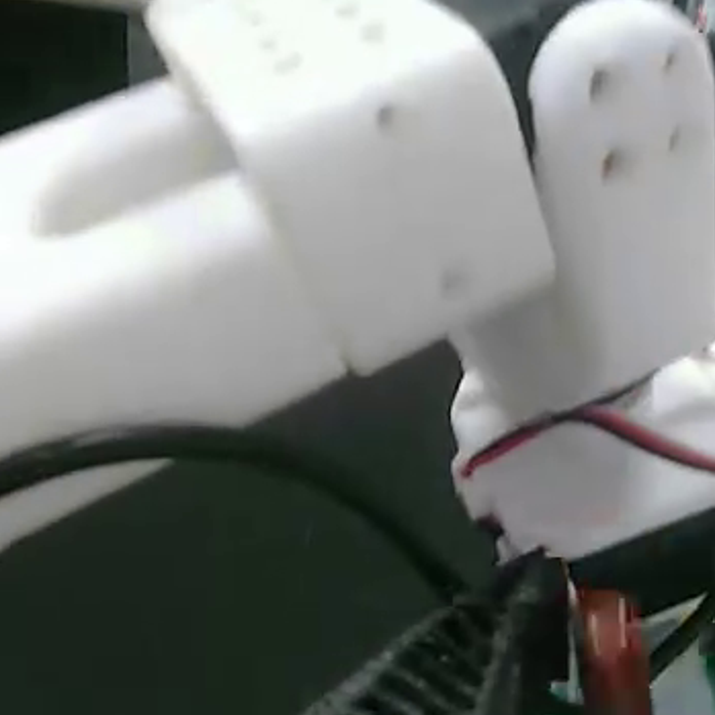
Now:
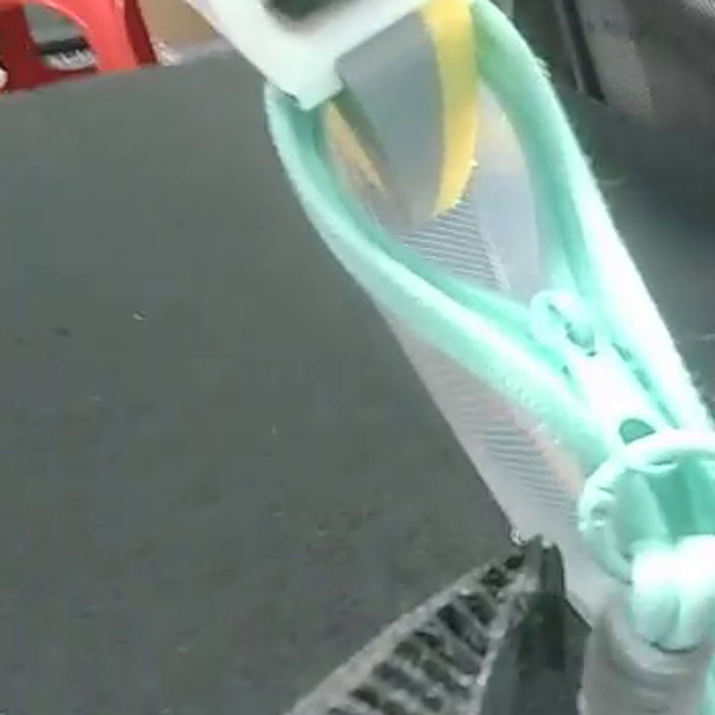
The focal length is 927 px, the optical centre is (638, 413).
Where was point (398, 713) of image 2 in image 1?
on the gripper
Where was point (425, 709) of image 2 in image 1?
on the gripper
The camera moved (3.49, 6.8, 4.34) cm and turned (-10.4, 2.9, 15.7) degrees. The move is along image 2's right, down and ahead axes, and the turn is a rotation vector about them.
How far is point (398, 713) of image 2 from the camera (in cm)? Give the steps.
In image 1: it moves with the camera, so can't triangulate
Depth ~ 9.4 cm
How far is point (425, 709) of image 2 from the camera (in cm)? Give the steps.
In image 1: it moves with the camera, so can't triangulate
Depth ~ 9.5 cm
